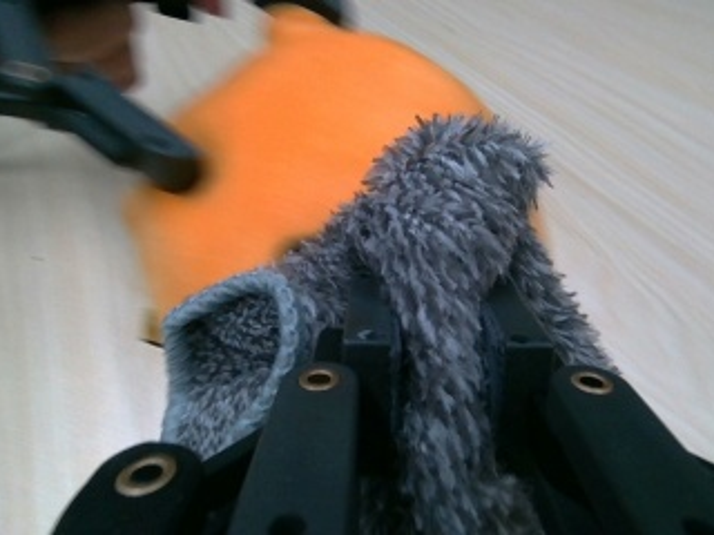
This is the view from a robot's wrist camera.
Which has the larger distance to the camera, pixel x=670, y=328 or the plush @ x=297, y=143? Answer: pixel x=670, y=328
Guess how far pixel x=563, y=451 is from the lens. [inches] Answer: about 2.4 inches
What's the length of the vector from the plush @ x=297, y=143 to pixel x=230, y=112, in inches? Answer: about 1.1 inches
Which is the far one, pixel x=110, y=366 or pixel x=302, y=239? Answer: pixel x=110, y=366
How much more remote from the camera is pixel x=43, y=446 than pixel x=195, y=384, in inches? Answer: about 2.9 inches
